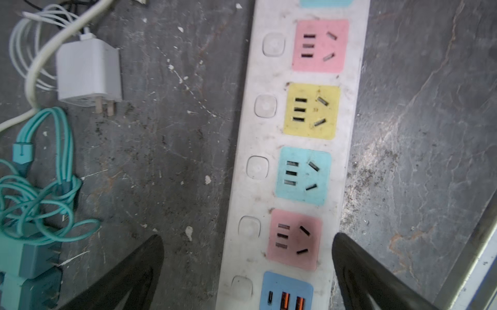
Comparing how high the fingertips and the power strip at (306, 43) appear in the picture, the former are lower.
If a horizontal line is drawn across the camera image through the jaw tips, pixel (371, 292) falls below it.
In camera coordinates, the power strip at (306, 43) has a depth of 120 mm.
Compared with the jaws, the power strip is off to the right.
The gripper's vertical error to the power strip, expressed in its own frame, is 94 mm up.
